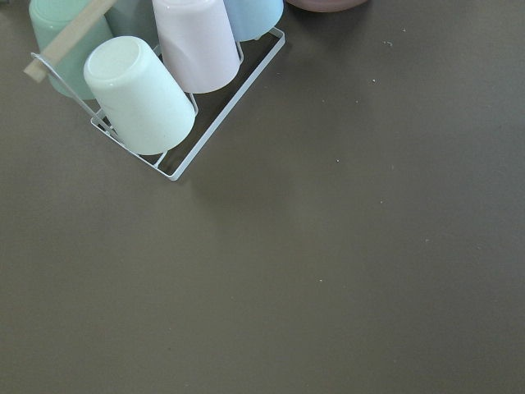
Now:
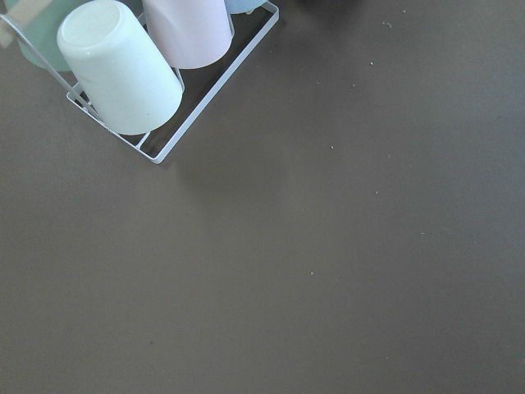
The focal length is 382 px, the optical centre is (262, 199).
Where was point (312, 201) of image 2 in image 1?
[320, 212]
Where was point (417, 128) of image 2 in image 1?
[419, 140]
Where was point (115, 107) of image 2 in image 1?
[135, 131]
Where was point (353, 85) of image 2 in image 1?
[356, 102]
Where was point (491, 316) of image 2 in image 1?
[498, 320]
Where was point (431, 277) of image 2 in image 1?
[436, 283]
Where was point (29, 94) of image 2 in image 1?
[57, 120]
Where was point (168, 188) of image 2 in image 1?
[184, 203]
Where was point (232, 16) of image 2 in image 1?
[241, 43]
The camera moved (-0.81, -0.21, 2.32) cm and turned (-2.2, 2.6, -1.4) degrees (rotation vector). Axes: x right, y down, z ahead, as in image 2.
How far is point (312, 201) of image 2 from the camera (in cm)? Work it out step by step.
Same point in image 1: (320, 212)
Lens distortion: small
Corrected for the turn = (320, 212) rotated by (2.2, -2.6, 1.4) degrees = (302, 198)
Shift in x = 302 − 312 = -10 px
Pixels from centre = 302 − 262 = 40 px
Depth = (focal length × move right − pixels from centre × move ahead) ÷ shift = (382 × (-0.81) − 40 × 2.32) ÷ (-10) = (-309.42 − 92.8) ÷ (-10) = -402.22 ÷ (-10) = 40.2 cm
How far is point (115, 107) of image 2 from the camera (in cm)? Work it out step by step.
Same point in image 1: (135, 131)
Lens distortion: small
Corrected for the turn = (135, 131) rotated by (2.2, -2.6, 1.4) degrees = (116, 111)
Shift in y = 111 − 107 = 4 px, too small to triangulate
Estimated depth ≈ 30.1 cm
